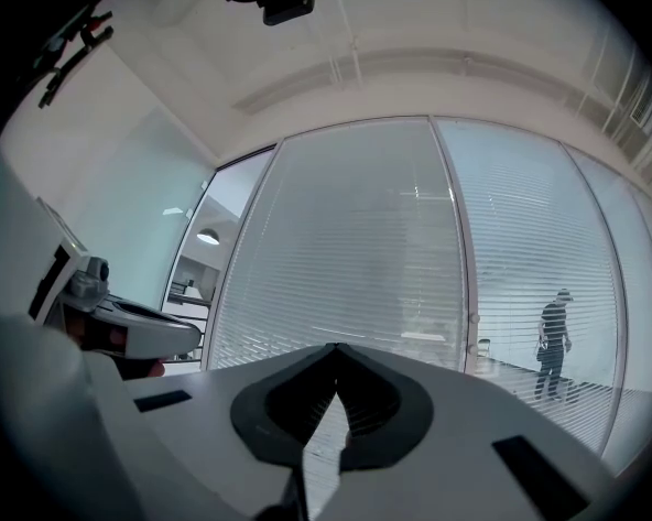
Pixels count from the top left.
Point 455,338 has a depth from the camera of 37 cm.
Point 347,210 has a depth from the camera of 65 cm.
Point 464,334 has a depth from the camera of 36 cm.
Point 303,152 has a depth from the camera of 91 cm.
Point 444,242 has a depth from the camera of 47 cm.
Point 397,139 has a depth from the camera of 69 cm.
